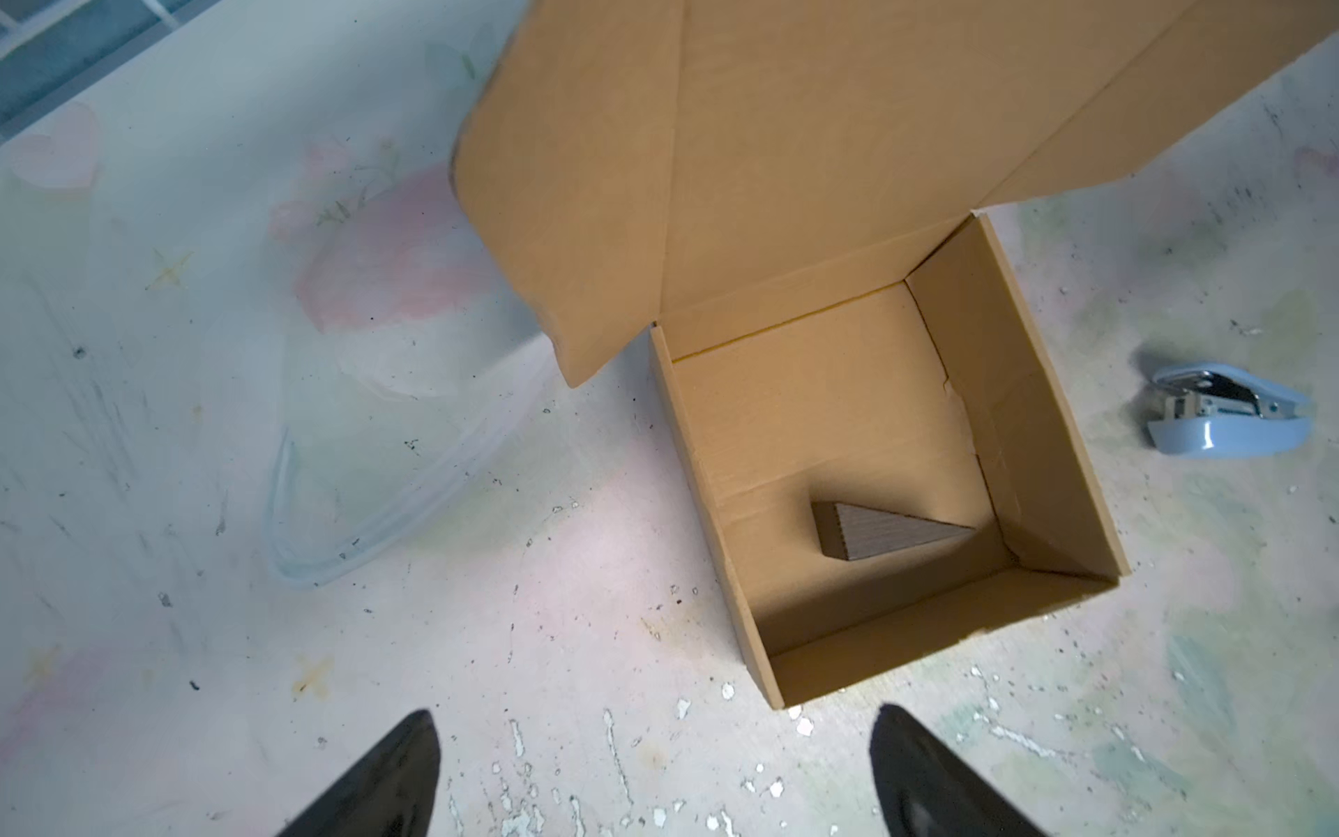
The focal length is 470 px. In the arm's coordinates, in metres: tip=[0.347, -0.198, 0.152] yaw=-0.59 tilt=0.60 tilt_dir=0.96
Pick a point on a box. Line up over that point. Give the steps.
Box: pixel (727, 169)
Spot straight below the gripper: (644, 607)
Gap right in the image ≈ 0.019 m
Gap up in the image ≈ 0.112 m
Image right, in the arm's axes = (cos(yaw), sin(yaw)) = (cos(-0.59), sin(-0.59)) = (0.831, -0.556)
Image up, in the arm's axes = (-sin(yaw), cos(yaw)) = (0.556, 0.831)
Move = gap right · image right + gap up · image up = 0.019 · (0.831, -0.556) + 0.112 · (0.556, 0.831) = (0.078, 0.083) m
Target = tip + move = (0.347, -0.198) + (0.078, 0.083) = (0.425, -0.115) m
Distance to move = √(0.078² + 0.083²) = 0.114 m
Lined up before moving (within 0.02 m)? 0.114 ≥ 0.02, so no
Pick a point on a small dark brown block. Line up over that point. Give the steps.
Small dark brown block: pixel (858, 533)
Spot straight below the gripper: (644, 607)
Gap right in the image ≈ 0.096 m
Gap up in the image ≈ 0.034 m
Image right, in the arm's axes = (cos(yaw), sin(yaw)) = (cos(-0.59), sin(-0.59)) = (0.831, -0.556)
Image up, in the arm's axes = (-sin(yaw), cos(yaw)) = (0.556, 0.831)
Move = gap right · image right + gap up · image up = 0.096 · (0.831, -0.556) + 0.034 · (0.556, 0.831) = (0.099, -0.025) m
Target = tip + move = (0.347, -0.198) + (0.099, -0.025) = (0.446, -0.223) m
Distance to move = √(0.099² + (-0.025)²) = 0.102 m
Lined up before moving (within 0.02 m)? 0.102 ≥ 0.02, so no
